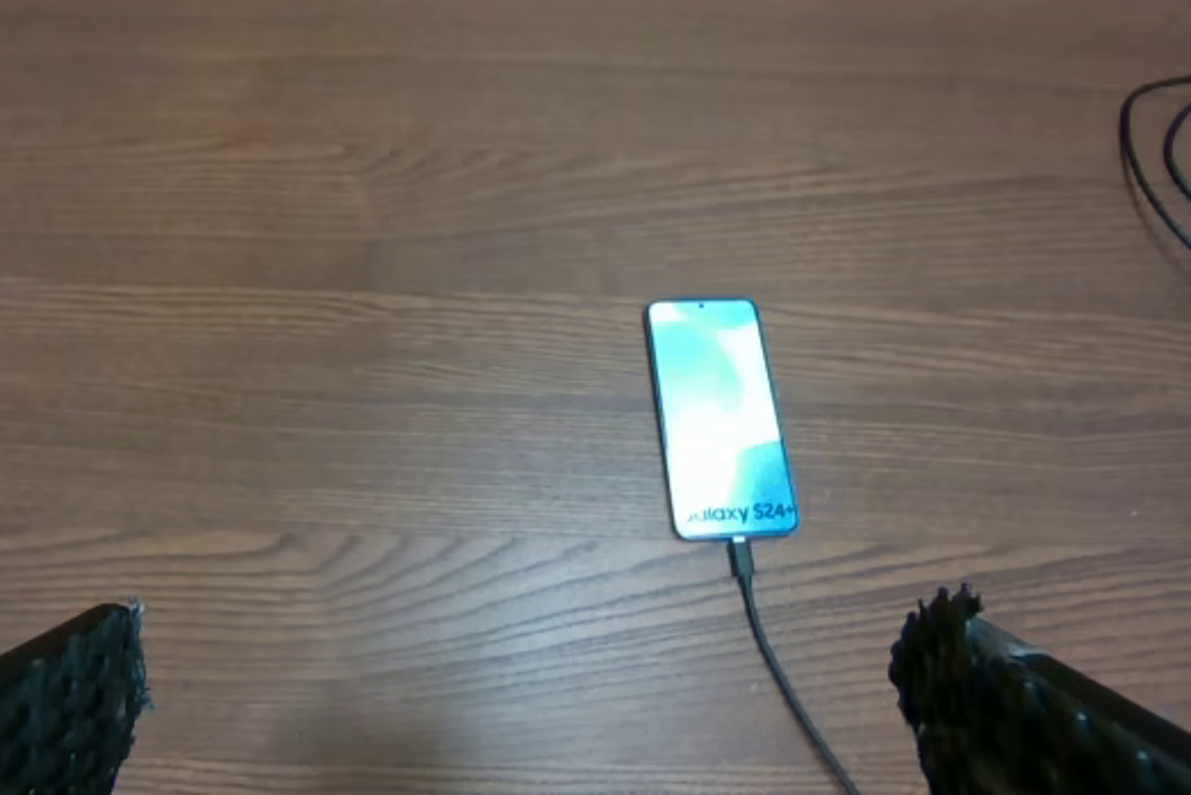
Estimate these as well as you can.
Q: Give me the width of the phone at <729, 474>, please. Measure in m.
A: 0.075
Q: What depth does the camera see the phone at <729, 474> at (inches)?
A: 17.8
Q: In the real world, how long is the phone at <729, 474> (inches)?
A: 6.0
